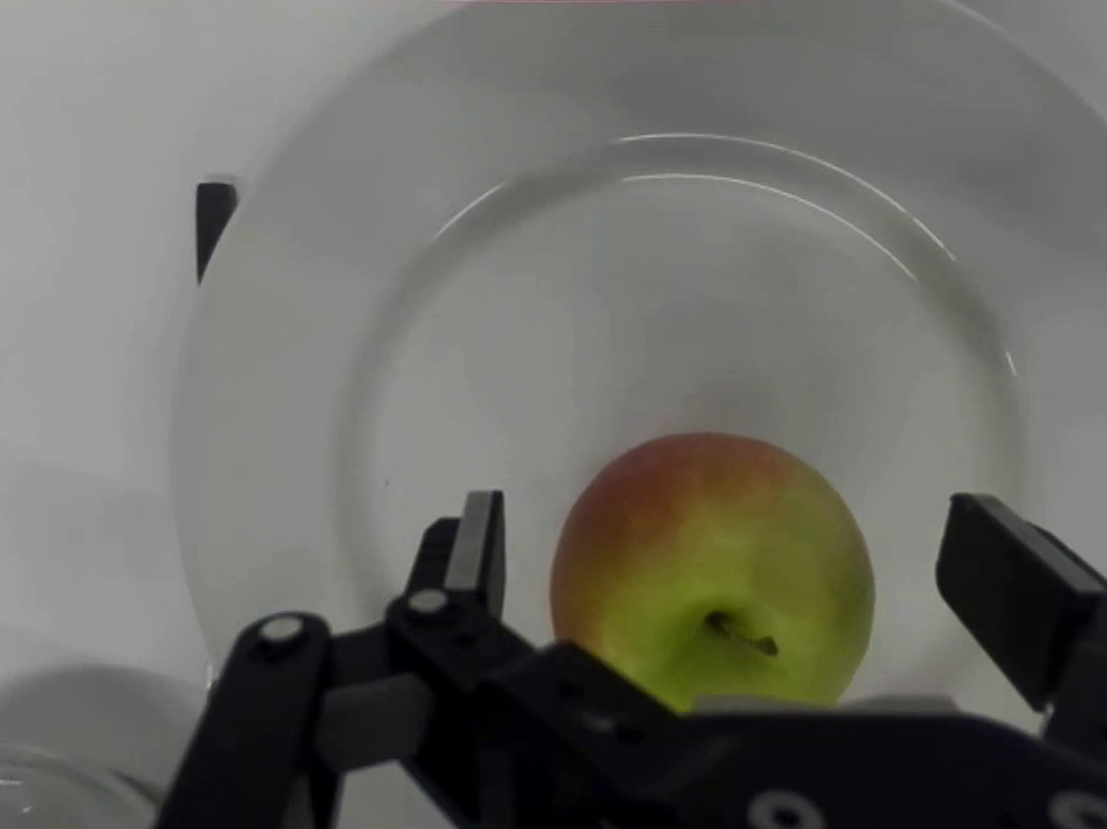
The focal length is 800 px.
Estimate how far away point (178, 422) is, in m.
0.214
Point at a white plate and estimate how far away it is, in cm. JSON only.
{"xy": [737, 70], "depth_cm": 19.7}
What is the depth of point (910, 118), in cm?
19.5
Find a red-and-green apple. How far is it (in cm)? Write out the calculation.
Pixel: (713, 527)
Edge pixels: (549, 577), (870, 564)
Apparent size = √((870 - 549)² + (577 - 564)²) = 321 px
Real size ≈ 6.4 cm
Depth = focal length · real size / apparent size = 800 · 6.4 / 321 = 16.0 cm
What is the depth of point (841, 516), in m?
0.161
